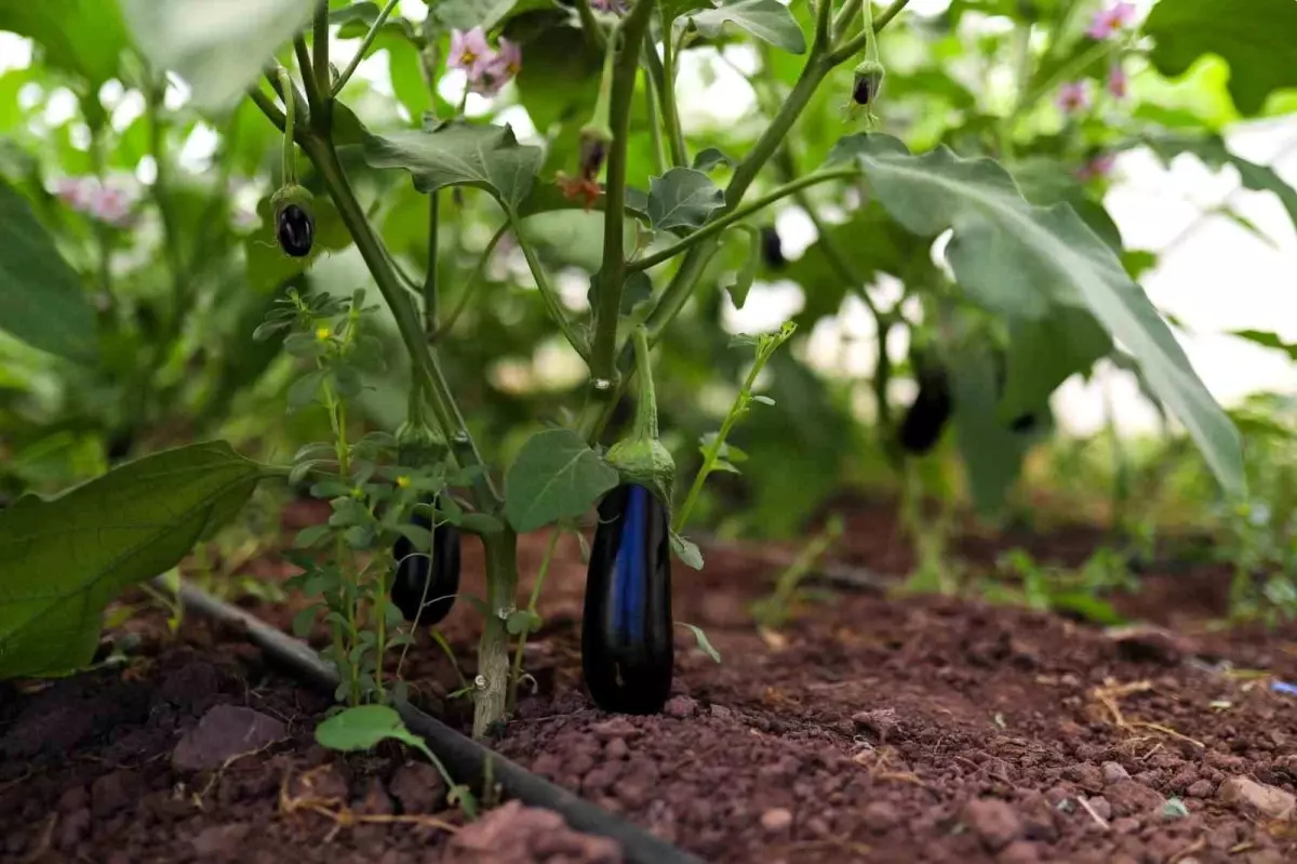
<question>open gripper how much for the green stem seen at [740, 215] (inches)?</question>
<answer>approximately 0.3 in</answer>
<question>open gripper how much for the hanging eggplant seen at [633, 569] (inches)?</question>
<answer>approximately 1.8 in</answer>
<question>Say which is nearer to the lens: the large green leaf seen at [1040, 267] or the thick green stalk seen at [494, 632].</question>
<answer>the large green leaf</answer>
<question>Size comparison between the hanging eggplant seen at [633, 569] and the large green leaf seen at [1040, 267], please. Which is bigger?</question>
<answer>the large green leaf</answer>
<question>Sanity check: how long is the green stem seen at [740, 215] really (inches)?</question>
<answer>approximately 5.2 in</answer>
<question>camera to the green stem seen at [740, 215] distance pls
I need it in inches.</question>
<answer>approximately 37.9 in</answer>
